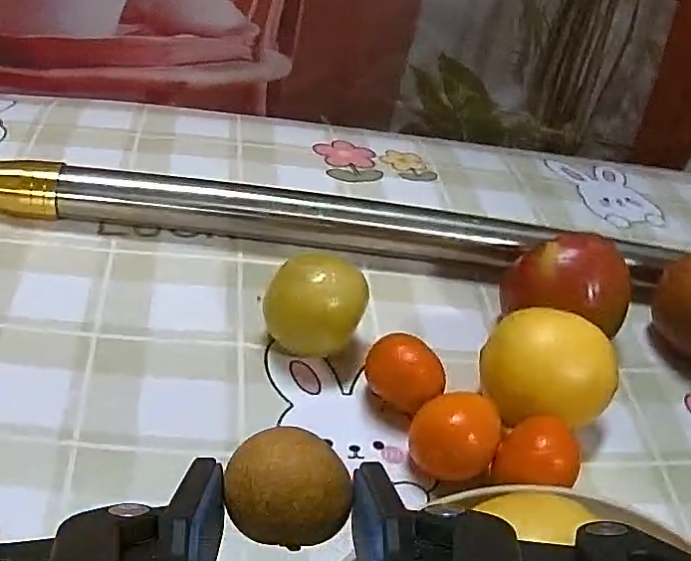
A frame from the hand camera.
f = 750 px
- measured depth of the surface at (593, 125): 75.1 cm.
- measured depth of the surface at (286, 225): 37.1 cm.
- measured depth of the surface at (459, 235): 38.3 cm.
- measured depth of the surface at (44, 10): 56.9 cm.
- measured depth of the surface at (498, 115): 72.8 cm.
